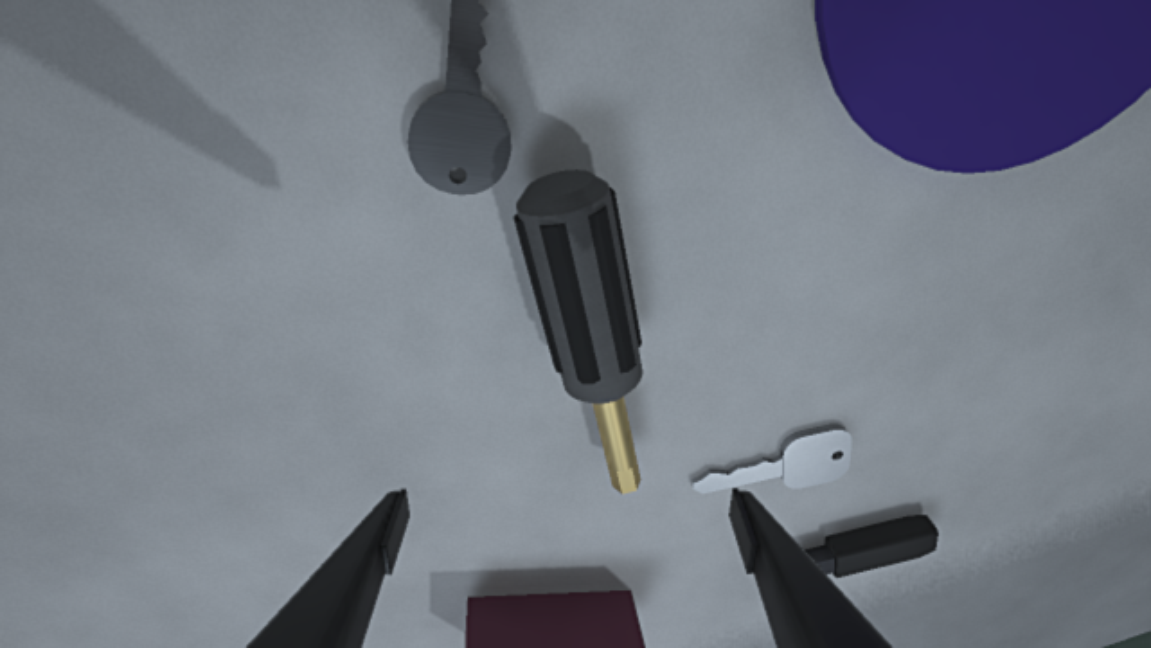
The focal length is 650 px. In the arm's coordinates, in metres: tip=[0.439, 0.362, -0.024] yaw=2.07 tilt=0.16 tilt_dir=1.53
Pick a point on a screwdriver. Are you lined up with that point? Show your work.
Screwdriver: pixel (585, 301)
Spot straight below the gripper: (536, 319)
Gap right in the picture ≈ 0.010 m
Gap up in the picture ≈ 0.018 m
Picture right, in the arm's axes = (cos(yaw), sin(yaw)) = (cos(2.07), sin(2.07)) = (-0.479, 0.878)
Picture up, in the arm's axes = (-sin(yaw), cos(yaw)) = (-0.878, -0.479)
Move = gap right * picture right + gap up * picture up = 0.010 * (-0.479, 0.878) + 0.018 * (-0.878, -0.479) = (-0.021, 0.000) m
New position = tip + move = (0.439, 0.362) + (-0.021, 0.000) = (0.418, 0.362) m
Length of the move = sqrt((-0.021)^2 + 0.000^2) = 0.021 m
Lined up (within 0.02 m)? 0.021 >= 0.02, so no
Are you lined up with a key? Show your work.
Key: pixel (461, 116)
Spot straight below the gripper: (536, 319)
Gap right in the picture ≈ -0.015 m
Gap up in the picture ≈ 0.055 m
Picture right, in the arm's axes = (cos(yaw), sin(yaw)) = (cos(2.07), sin(2.07)) = (-0.479, 0.878)
Picture up, in the arm's axes = (-sin(yaw), cos(yaw)) = (-0.878, -0.479)
Move = gap right * picture right + gap up * picture up = -0.015 * (-0.479, 0.878) + 0.055 * (-0.878, -0.479) = (-0.041, -0.040) m
New position = tip + move = (0.439, 0.362) + (-0.041, -0.040) = (0.398, 0.322) m
Length of the move = sqrt((-0.041)^2 + (-0.040)^2) = 0.057 m
Lined up (within 0.02 m)? 0.057 >= 0.02, so no
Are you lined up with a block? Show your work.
Block: pixel (554, 621)
Spot straight below the gripper: (536, 319)
Gap right in the picture ≈ 0.002 m
Gap up in the picture ≈ -0.113 m
Picture right, in the arm's axes = (cos(yaw), sin(yaw)) = (cos(2.07), sin(2.07)) = (-0.479, 0.878)
Picture up, in the arm's axes = (-sin(yaw), cos(yaw)) = (-0.878, -0.479)
Move = gap right * picture right + gap up * picture up = 0.002 * (-0.479, 0.878) + (-0.113) * (-0.878, -0.479) = (0.098, 0.056) m
New position = tip + move = (0.439, 0.362) + (0.098, 0.056) = (0.537, 0.418) m
Length of the move = sqrt(0.098^2 + 0.056^2) = 0.113 m
Lined up (within 0.02 m)? 0.113 >= 0.02, so no
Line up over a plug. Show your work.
Plug: pixel (876, 546)
Spot straight below the gripper: (536, 319)
Gap right in the picture ≈ 0.117 m
Gap up in the picture ≈ -0.096 m
Picture right, in the arm's axes = (cos(yaw), sin(yaw)) = (cos(2.07), sin(2.07)) = (-0.479, 0.878)
Picture up, in the arm's axes = (-sin(yaw), cos(yaw)) = (-0.878, -0.479)
Move = gap right * picture right + gap up * picture up = 0.117 * (-0.479, 0.878) + (-0.096) * (-0.878, -0.479) = (0.028, 0.149) m
New position = tip + move = (0.439, 0.362) + (0.028, 0.149) = (0.467, 0.511) m
Length of the move = sqrt(0.028^2 + 0.149^2) = 0.152 m
Already lined up (within 0.02 m)? 0.152 >= 0.02, so no
